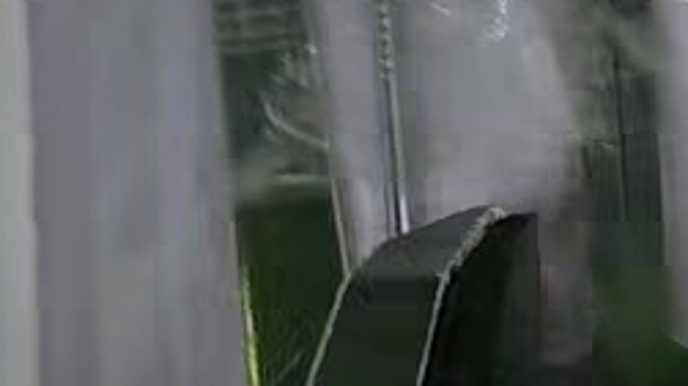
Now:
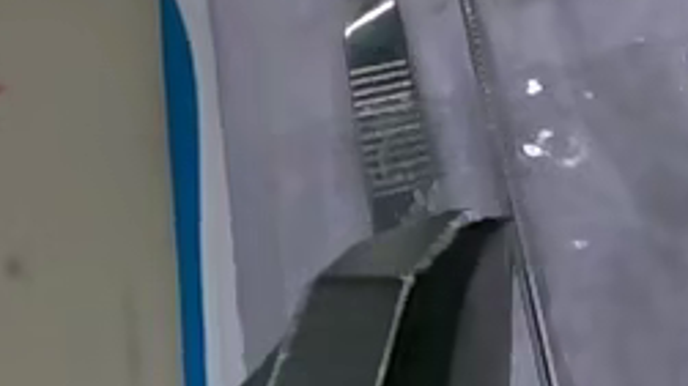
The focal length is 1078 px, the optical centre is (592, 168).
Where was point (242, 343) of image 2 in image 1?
[26, 246]
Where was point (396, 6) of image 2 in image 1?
out of view
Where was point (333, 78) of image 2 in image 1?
out of view
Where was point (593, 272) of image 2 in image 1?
[509, 192]
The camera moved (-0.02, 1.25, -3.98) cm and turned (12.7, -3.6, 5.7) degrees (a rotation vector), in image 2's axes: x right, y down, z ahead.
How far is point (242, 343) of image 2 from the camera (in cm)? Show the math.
In image 1: (26, 246)
Lens distortion: too large to triangulate
Depth ≈ 14.3 cm
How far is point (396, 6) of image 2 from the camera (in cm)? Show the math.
In image 1: out of view, so can't triangulate
Depth ≈ 17.2 cm
